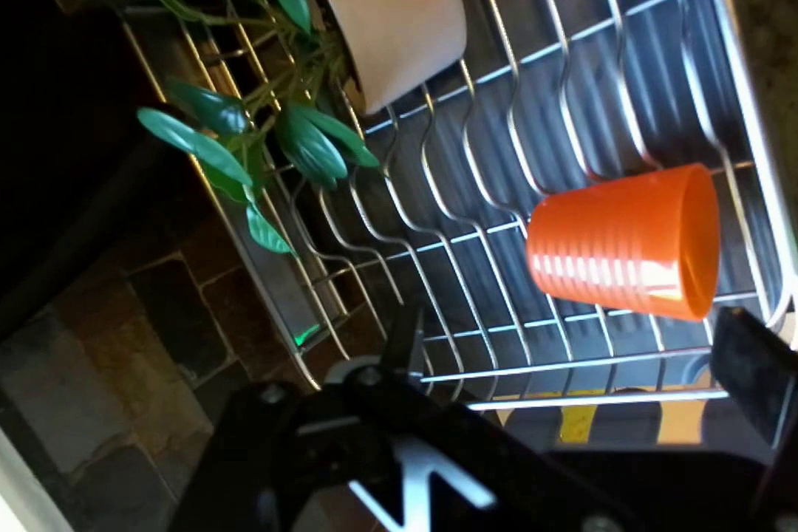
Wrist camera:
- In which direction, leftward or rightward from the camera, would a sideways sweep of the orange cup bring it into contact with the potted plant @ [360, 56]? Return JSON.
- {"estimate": "leftward"}
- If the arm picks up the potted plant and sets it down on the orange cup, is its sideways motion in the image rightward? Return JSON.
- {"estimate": "yes"}
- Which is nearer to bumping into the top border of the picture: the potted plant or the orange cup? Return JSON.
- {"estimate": "the potted plant"}
